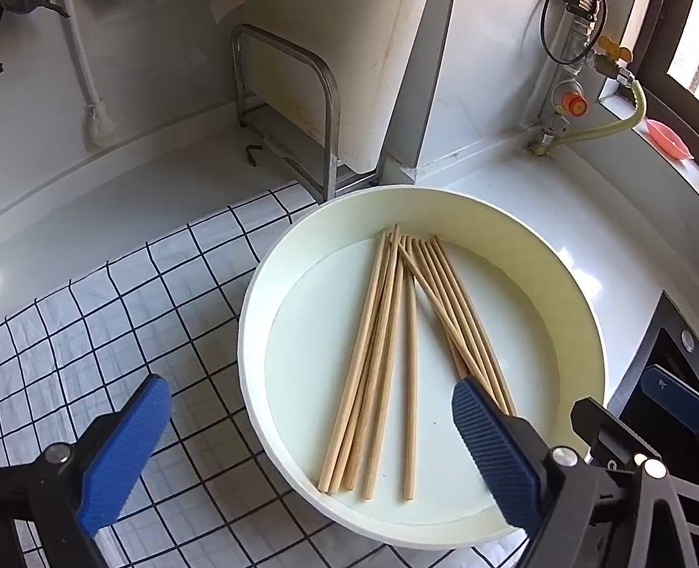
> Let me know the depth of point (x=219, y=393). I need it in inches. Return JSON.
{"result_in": 11.0}
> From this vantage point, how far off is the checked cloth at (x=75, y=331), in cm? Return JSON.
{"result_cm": 28.4}
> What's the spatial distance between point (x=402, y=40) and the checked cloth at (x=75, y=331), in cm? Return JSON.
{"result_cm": 39.6}
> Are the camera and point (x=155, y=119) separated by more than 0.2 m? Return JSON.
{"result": true}
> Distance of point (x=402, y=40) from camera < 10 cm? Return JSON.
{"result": false}
